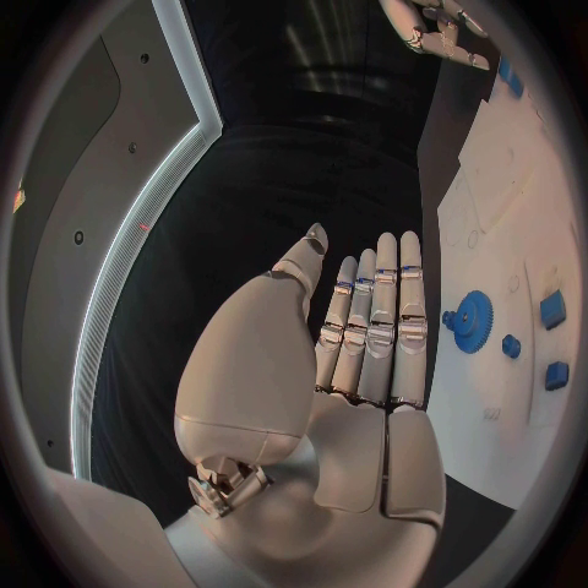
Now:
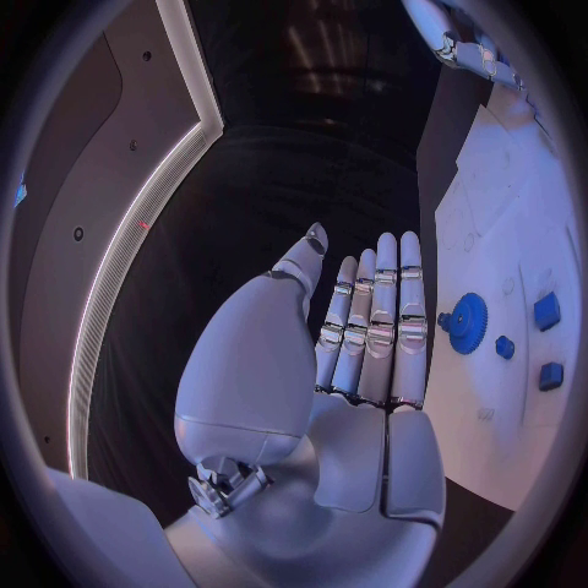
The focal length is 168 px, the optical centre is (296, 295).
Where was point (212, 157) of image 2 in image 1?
[212, 158]
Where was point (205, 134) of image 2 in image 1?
[204, 134]
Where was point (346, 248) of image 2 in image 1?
[349, 247]
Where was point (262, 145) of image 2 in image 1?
[262, 144]
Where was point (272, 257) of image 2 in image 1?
[272, 258]
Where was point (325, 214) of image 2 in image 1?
[325, 214]
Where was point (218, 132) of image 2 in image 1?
[217, 133]
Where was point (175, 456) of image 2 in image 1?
[177, 457]
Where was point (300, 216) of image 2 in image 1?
[301, 215]
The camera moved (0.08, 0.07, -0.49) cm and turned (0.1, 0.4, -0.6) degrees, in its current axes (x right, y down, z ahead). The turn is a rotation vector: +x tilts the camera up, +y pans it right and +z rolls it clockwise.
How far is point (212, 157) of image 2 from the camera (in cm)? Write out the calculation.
Match in image 1: (212, 158)
Lens distortion: too large to triangulate
Depth ≈ 115.9 cm
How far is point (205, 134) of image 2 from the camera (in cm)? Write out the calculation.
Match in image 1: (204, 134)
Lens distortion: too large to triangulate
Depth ≈ 129.5 cm
